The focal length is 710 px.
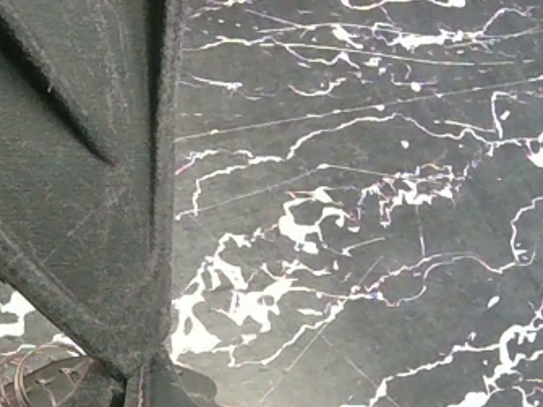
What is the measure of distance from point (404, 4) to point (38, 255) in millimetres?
436

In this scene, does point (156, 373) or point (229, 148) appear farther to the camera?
point (229, 148)

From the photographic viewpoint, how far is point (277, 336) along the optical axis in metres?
0.329

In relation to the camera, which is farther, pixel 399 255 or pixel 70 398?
pixel 399 255

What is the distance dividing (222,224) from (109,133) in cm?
24.3

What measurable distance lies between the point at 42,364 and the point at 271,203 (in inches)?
5.75

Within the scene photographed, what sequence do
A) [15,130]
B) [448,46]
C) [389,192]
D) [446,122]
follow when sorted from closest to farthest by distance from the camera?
[15,130]
[389,192]
[446,122]
[448,46]

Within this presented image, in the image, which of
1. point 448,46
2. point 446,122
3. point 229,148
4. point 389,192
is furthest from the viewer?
point 448,46

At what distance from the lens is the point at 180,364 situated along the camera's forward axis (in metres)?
0.302

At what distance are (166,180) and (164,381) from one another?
33 millimetres

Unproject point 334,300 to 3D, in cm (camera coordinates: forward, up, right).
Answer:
(35.2, -4.8, 3.0)

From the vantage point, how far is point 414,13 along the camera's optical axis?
49.7 cm

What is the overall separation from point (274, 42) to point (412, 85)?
9.2 centimetres

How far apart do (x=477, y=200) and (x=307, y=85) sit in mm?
119

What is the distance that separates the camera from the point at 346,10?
0.470 m

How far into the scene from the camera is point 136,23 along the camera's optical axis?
4.20 inches

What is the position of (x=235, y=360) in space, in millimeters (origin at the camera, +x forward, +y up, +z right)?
(314, -71, -17)

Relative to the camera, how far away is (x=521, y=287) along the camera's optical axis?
40.7 centimetres

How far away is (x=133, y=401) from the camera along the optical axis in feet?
0.333

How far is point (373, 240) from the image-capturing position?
1.253 ft

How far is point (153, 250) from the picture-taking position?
114 millimetres

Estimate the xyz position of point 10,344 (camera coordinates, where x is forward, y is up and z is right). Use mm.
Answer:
(275, -58, -108)

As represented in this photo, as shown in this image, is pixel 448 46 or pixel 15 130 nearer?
pixel 15 130
